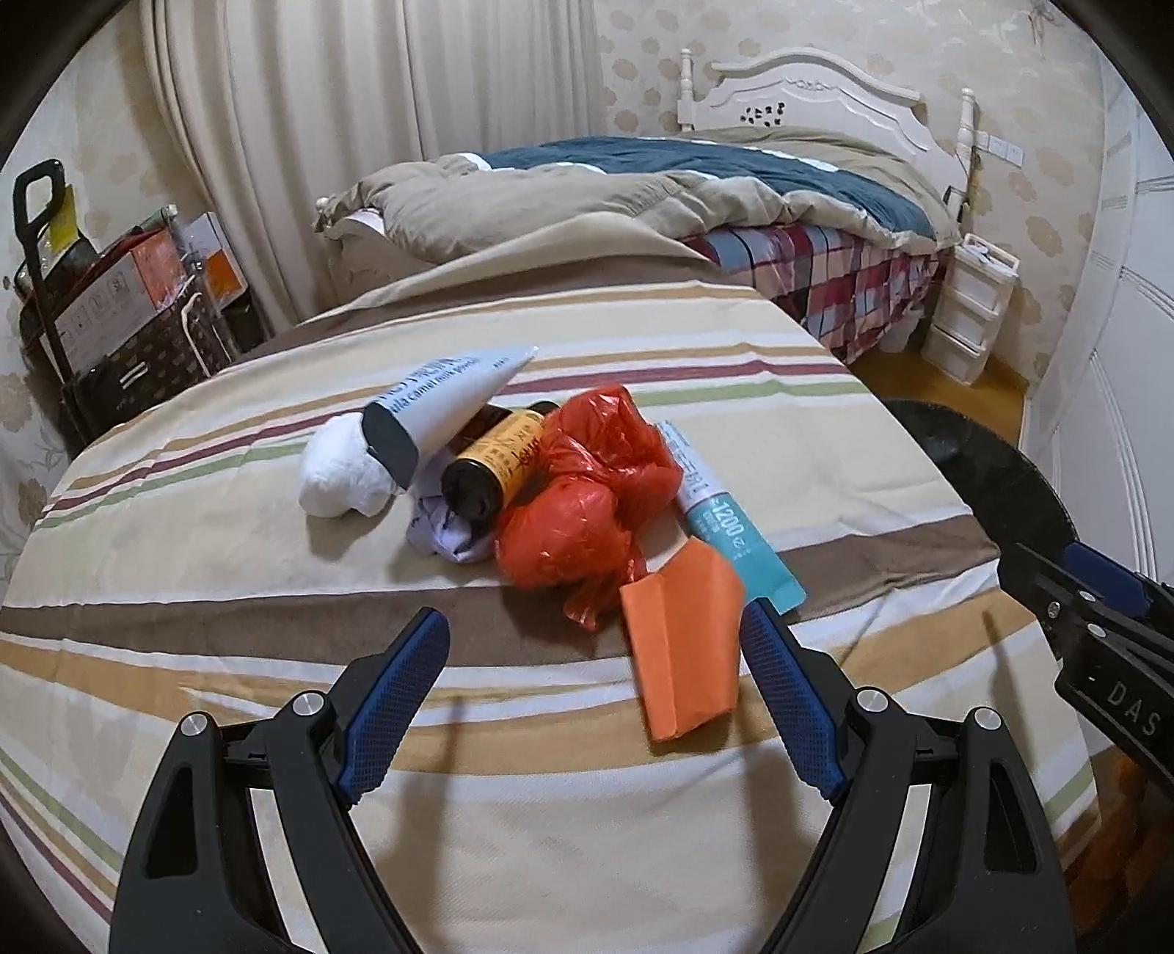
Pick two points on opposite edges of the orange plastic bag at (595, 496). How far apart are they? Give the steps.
Physical size ≈ 6.4 cm
Endpoints: (555, 585), (636, 408)
Size in the image = √((636 − 555)² + (585 − 408)²) = 195 px
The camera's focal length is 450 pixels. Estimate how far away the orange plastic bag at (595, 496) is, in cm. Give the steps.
Distance from the camera = focal length × physical size ÷ size in the image = 450 × 6.4 ÷ 195 = 14.8 cm
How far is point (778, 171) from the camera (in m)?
0.565
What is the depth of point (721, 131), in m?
1.558
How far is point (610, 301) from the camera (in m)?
0.295
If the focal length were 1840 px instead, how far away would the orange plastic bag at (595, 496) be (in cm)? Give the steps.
Distance from the camera = focal length × physical size ÷ size in the image = 1840 × 6.4 ÷ 195 = 60.4 cm
